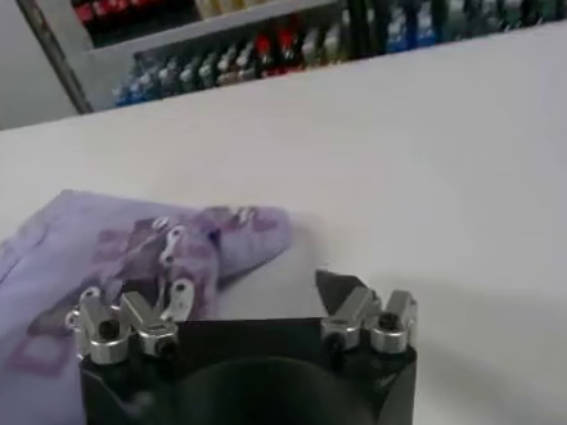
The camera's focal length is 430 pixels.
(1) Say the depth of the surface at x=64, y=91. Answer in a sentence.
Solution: Along the camera's viewing axis, the surface at x=64, y=91 is 2.322m out.
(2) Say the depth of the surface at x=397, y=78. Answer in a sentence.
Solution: Along the camera's viewing axis, the surface at x=397, y=78 is 0.475m out.
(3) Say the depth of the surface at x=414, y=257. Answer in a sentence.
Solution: Along the camera's viewing axis, the surface at x=414, y=257 is 0.280m out.
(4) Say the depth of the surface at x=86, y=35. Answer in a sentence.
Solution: Along the camera's viewing axis, the surface at x=86, y=35 is 1.480m out.
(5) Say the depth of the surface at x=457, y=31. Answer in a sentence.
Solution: Along the camera's viewing axis, the surface at x=457, y=31 is 1.231m out.
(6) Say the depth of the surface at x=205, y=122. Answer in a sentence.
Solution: Along the camera's viewing axis, the surface at x=205, y=122 is 0.525m out.
